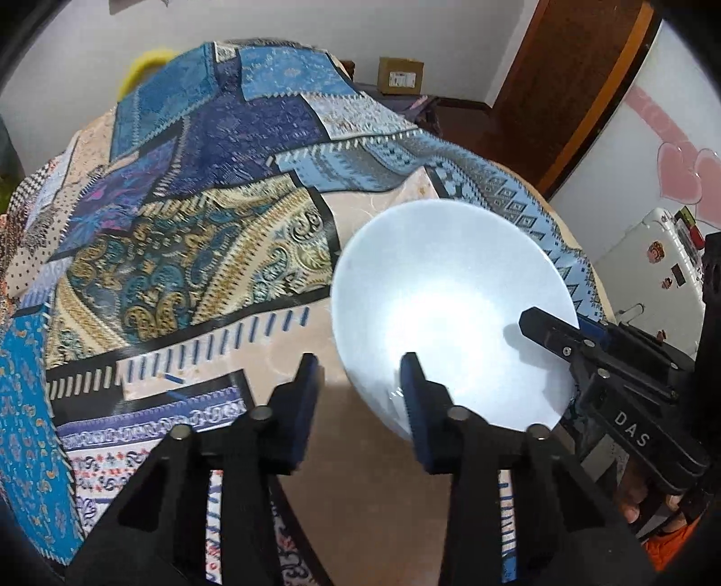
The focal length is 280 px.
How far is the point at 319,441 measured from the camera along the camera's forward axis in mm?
123

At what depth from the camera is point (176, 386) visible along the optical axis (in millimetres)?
124

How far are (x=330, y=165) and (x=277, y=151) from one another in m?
0.064

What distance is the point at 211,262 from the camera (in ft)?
0.478

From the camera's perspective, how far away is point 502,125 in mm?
1572

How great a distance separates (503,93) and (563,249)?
2069mm

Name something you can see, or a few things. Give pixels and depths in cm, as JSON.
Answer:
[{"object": "cloth", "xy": [189, 235], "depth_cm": 15.0}]

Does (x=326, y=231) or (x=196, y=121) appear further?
(x=196, y=121)

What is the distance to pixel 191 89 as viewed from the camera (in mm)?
317

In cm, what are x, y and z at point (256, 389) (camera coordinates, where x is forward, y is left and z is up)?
(13.2, 5.5, -5.1)

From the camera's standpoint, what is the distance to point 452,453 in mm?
63

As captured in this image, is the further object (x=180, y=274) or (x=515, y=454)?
(x=180, y=274)

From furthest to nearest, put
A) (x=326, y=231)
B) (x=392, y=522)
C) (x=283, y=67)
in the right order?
(x=283, y=67) > (x=326, y=231) > (x=392, y=522)

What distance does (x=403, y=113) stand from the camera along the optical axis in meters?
1.067

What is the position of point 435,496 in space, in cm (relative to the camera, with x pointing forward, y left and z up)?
(11.1, -3.9, -10.6)

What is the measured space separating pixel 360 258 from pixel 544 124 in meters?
1.918

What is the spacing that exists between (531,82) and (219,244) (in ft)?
6.761

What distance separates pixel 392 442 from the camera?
0.127 metres
